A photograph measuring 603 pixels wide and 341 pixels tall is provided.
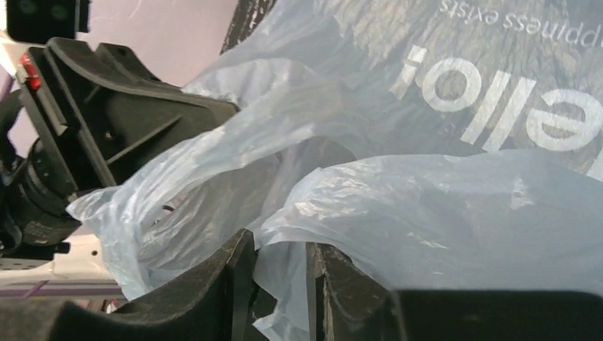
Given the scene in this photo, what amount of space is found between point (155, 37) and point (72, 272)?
0.438 m

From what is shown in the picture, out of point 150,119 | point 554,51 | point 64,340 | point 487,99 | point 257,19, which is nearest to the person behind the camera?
point 64,340

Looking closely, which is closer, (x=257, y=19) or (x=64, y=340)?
(x=64, y=340)

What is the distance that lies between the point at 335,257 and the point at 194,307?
0.164 feet

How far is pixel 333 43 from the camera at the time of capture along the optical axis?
1.162 ft

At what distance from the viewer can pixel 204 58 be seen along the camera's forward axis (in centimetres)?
76.8

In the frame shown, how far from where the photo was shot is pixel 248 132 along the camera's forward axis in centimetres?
15.8

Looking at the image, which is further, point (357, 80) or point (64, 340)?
point (357, 80)

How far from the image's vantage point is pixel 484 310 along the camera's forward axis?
3.3 cm

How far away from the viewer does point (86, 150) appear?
206 millimetres

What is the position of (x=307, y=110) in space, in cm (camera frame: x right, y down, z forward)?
(0.3, -2.6, 17.4)

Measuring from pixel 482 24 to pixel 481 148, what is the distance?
9.3cm

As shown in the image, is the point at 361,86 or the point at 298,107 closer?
the point at 298,107

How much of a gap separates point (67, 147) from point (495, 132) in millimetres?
267

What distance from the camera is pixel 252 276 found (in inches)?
5.76

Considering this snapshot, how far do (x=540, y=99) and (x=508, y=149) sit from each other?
0.043 m

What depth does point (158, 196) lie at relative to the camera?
0.487ft

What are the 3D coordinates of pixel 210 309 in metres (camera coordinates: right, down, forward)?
(-0.019, 0.028, 0.077)

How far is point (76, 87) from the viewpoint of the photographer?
20.9 cm

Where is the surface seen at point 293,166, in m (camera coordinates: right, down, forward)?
(-0.004, -0.002, 0.186)

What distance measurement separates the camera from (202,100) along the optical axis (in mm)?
187

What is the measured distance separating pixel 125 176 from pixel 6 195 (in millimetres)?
108

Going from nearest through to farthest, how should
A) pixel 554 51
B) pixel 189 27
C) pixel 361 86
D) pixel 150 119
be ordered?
pixel 150 119
pixel 554 51
pixel 361 86
pixel 189 27
